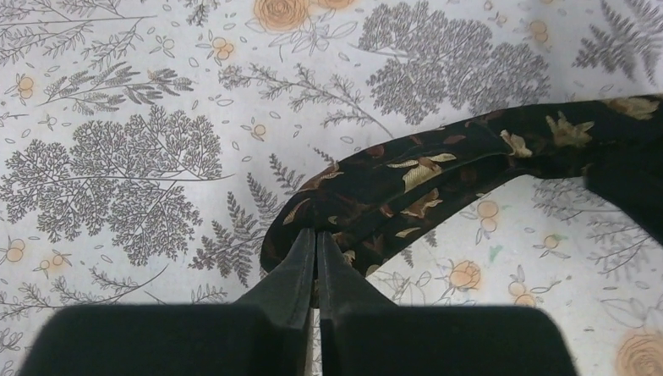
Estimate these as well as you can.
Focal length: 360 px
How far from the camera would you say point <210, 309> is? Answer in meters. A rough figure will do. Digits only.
0.03

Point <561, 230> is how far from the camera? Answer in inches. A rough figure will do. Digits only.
9

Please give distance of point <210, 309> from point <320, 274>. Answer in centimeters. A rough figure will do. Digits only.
7

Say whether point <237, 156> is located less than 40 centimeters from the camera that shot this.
Yes.

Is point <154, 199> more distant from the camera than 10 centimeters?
Yes.

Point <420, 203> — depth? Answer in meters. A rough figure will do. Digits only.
0.21

